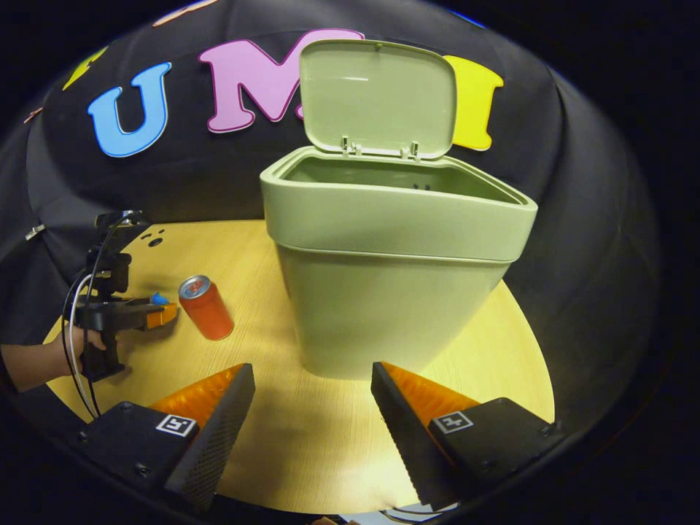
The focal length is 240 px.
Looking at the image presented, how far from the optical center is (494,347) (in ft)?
1.019

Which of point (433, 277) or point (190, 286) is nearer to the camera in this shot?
point (433, 277)

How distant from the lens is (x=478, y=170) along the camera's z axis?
189 mm

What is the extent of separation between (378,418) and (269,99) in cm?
64.8

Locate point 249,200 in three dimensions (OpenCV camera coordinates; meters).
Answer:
(-0.266, -0.194, 0.576)

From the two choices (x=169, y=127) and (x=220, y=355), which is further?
(x=169, y=127)

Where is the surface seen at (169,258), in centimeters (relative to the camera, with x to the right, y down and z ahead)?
(-48.8, -1.7, 50.2)

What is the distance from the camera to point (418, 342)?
20.4 cm

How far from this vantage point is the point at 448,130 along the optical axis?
0.738ft

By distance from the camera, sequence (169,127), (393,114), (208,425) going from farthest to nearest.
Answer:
(169,127), (393,114), (208,425)

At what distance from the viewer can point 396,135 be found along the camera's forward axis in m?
0.241

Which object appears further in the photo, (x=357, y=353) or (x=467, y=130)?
(x=467, y=130)

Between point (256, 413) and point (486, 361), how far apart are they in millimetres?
346

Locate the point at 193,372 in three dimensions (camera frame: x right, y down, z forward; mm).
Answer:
(-233, 193, 262)

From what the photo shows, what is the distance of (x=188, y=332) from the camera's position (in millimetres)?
325

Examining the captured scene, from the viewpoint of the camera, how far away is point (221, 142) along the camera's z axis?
1.359 feet

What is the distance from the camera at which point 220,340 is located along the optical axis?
32.3 centimetres

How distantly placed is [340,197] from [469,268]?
0.093 metres

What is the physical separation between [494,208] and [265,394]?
1.104 feet

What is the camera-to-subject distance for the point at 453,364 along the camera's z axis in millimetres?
289

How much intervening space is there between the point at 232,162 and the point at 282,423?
0.601 meters

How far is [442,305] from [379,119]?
0.776ft

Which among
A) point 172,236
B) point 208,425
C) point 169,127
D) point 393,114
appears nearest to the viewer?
point 208,425
